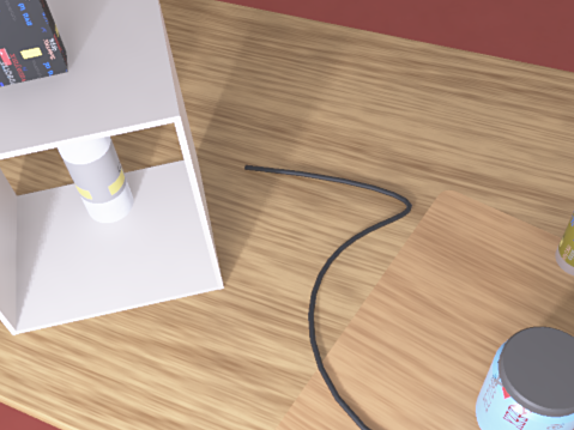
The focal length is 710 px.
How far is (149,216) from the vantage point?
0.890 metres

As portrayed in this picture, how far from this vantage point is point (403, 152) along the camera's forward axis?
935 mm

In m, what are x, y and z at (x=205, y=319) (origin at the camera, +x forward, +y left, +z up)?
(0.805, 0.093, -0.119)

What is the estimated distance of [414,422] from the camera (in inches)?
28.47

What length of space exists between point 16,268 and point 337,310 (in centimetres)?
39.4

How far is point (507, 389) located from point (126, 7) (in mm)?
501

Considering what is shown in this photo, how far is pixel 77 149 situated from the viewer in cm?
77.6

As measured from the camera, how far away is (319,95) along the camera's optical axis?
1.007m

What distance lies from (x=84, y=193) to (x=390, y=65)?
0.476m

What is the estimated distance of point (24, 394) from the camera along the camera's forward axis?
0.762m

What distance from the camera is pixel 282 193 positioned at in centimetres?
90.7

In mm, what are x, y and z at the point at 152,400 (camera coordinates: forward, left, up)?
(751, 144, -199)

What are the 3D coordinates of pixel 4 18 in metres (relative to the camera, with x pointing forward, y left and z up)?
(0.579, 0.235, 0.164)

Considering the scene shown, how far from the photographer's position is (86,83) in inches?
24.74

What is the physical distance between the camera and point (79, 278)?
84.1 centimetres
